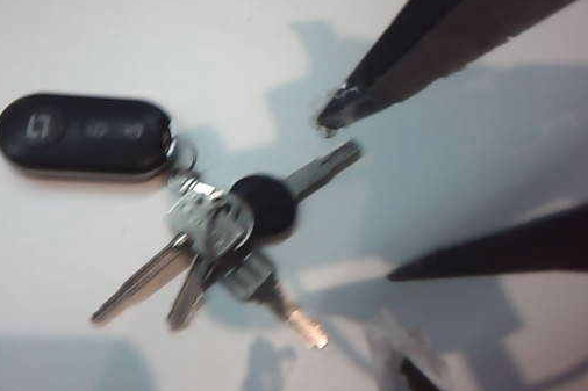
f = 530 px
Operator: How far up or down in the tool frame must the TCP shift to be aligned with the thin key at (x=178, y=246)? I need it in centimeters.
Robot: Down: 4.9 centimeters.
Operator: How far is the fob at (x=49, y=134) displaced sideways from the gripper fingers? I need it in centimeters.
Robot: Left: 5.9 centimeters.
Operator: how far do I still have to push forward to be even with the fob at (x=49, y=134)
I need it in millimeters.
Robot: 115 millimeters.
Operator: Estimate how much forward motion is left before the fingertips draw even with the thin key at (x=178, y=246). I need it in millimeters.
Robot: 94 millimeters.
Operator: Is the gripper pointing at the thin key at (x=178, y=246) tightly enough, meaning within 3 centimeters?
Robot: No.
